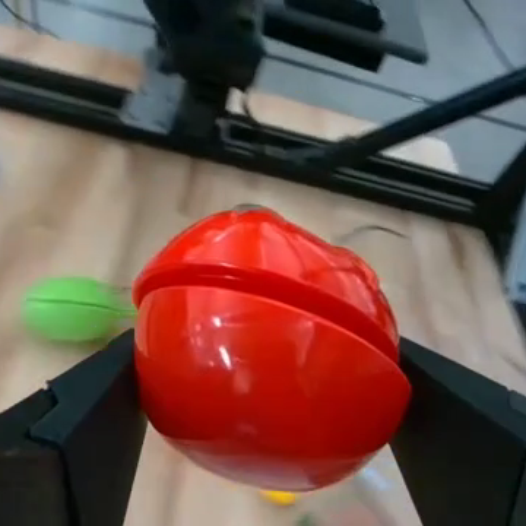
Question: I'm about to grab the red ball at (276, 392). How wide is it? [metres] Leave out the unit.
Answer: 0.047

